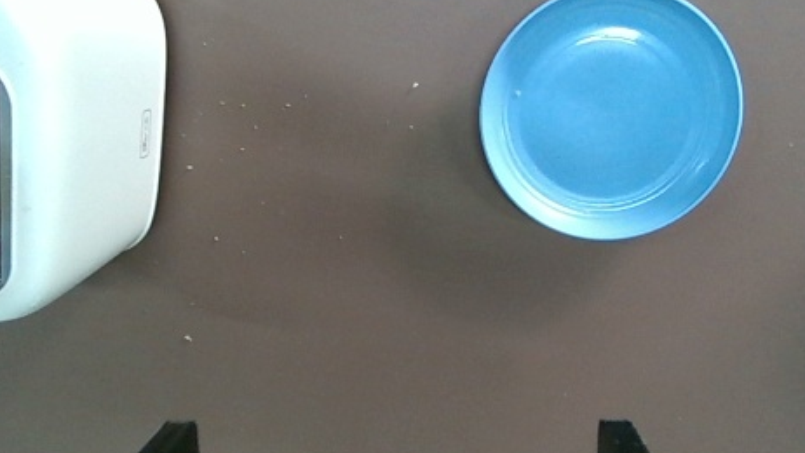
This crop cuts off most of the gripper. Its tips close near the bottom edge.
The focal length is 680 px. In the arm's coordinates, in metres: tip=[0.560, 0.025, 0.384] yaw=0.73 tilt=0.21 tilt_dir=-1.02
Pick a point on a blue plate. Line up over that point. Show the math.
Blue plate: at (614, 89)
Going straight down, the gripper lands at: (448, 111)
Gap right in the picture ≈ 0.130 m
Gap up in the picture ≈ 0.016 m
Picture right, in the arm's axes = (cos(yaw), sin(yaw)) = (cos(0.73), sin(0.73)) = (0.745, 0.667)
Picture up, in the arm's axes = (-sin(yaw), cos(yaw)) = (-0.667, 0.745)
Move = gap right * picture right + gap up * picture up = 0.130 * (0.745, 0.667) + 0.016 * (-0.667, 0.745) = (0.086, 0.099) m
Goal = tip + move = (0.560, 0.025) + (0.086, 0.099) = (0.646, 0.124) m
Distance to move = sqrt(0.086^2 + 0.099^2) = 0.131 m
Lined up to begin with (within 0.02 m)? 0.131 >= 0.02, so no
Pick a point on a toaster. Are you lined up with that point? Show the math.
Toaster: at (37, 49)
Going straight down, the gripper lands at: (448, 111)
Gap right in the picture ≈ -0.223 m
Gap up in the picture ≈ 0.071 m
Picture right, in the arm's axes = (cos(yaw), sin(yaw)) = (cos(0.73), sin(0.73)) = (0.745, 0.667)
Picture up, in the arm's axes = (-sin(yaw), cos(yaw)) = (-0.667, 0.745)
Move = gap right * picture right + gap up * picture up = -0.223 * (0.745, 0.667) + 0.071 * (-0.667, 0.745) = (-0.213, -0.096) m
Goal = tip + move = (0.560, 0.025) + (-0.213, -0.096) = (0.347, -0.071) m
Distance to move = sqrt((-0.213)^2 + (-0.096)^2) = 0.234 m
Lined up (within 0.02 m)? 0.234 >= 0.02, so no
